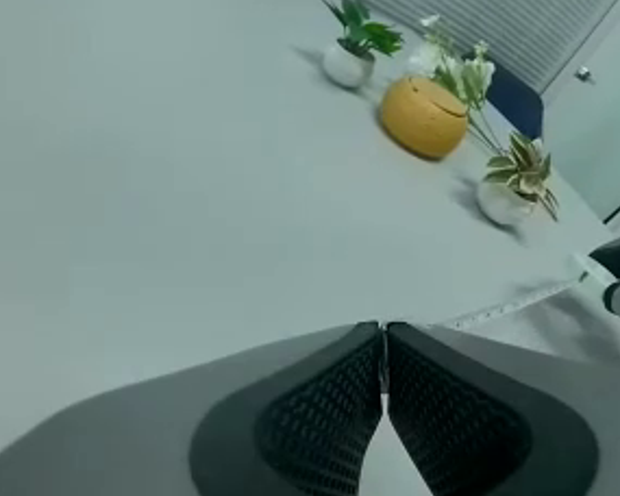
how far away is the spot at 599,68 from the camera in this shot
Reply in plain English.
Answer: Close to 121.8 cm.
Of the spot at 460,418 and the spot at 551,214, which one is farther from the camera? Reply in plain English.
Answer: Probably the spot at 551,214.
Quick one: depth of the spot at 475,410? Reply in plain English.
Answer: Roughly 7.1 cm.
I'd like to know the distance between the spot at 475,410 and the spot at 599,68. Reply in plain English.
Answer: About 219.9 cm.
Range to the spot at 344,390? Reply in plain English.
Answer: It's about 9.5 cm away.
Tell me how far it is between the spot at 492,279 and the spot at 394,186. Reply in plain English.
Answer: I get 11.6 cm.
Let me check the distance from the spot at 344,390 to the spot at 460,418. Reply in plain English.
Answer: That's roughly 3.2 cm.
